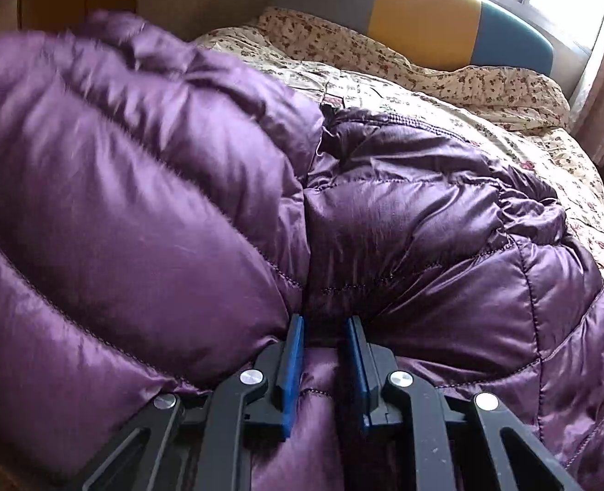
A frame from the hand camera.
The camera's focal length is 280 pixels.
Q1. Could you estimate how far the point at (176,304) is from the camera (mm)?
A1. 75 mm.

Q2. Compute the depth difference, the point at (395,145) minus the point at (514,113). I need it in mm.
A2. -568 mm.

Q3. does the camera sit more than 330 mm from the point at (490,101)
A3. Yes.

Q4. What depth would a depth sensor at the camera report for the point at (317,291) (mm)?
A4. 113 mm.

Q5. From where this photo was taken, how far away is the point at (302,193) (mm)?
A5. 125 mm.

